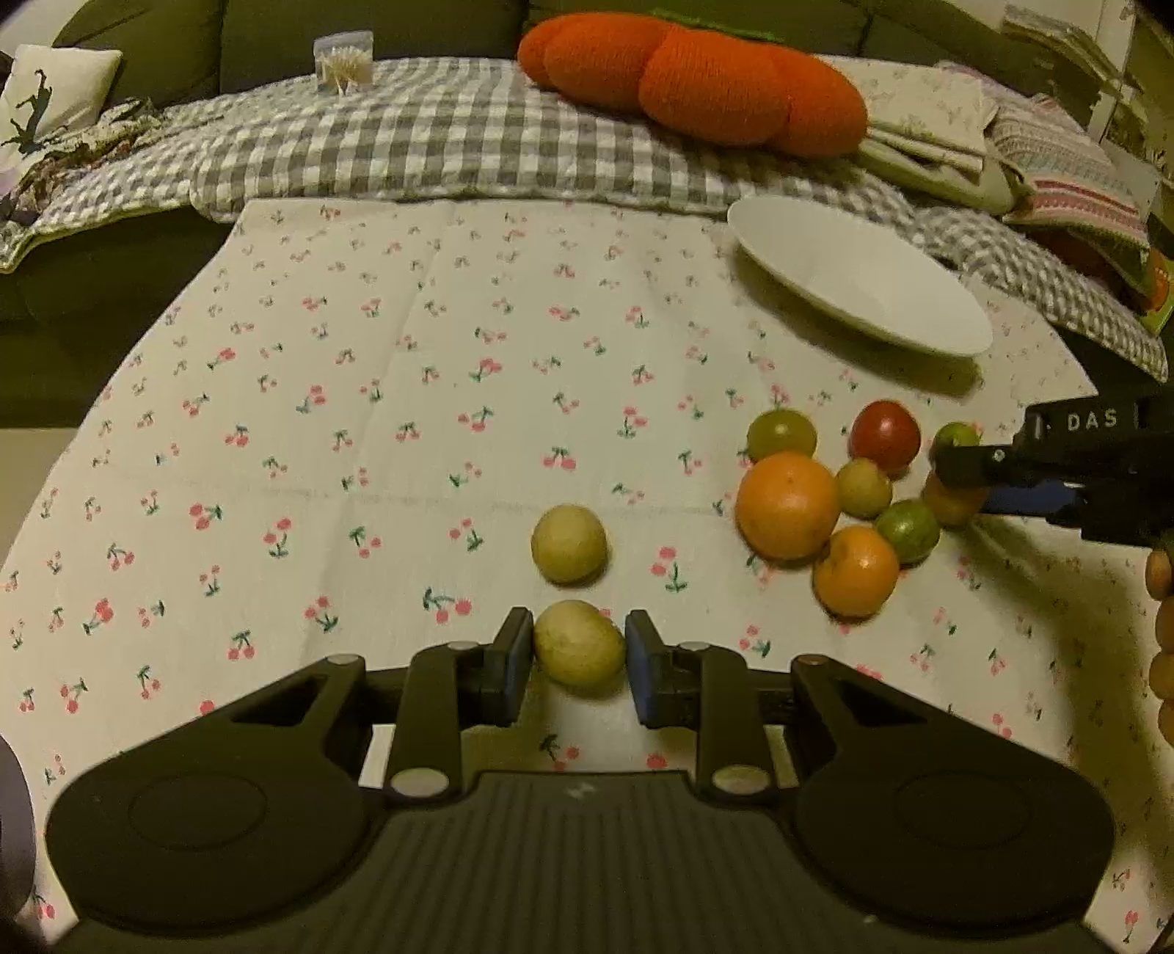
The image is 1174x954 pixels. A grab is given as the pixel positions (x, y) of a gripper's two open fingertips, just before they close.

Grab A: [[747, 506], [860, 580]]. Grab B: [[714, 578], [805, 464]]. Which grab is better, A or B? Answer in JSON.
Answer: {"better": "B", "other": "too_narrow"}

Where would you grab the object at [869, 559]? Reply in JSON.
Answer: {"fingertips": [[717, 489], [883, 628]]}

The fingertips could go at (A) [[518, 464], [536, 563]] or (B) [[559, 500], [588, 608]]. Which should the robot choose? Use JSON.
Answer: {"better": "B", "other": "finger_hits_object"}

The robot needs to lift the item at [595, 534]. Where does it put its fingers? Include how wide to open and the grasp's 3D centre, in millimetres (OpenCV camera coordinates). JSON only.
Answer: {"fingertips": [[502, 542], [634, 561]], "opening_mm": 49, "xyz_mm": [-4, 21, 197]}

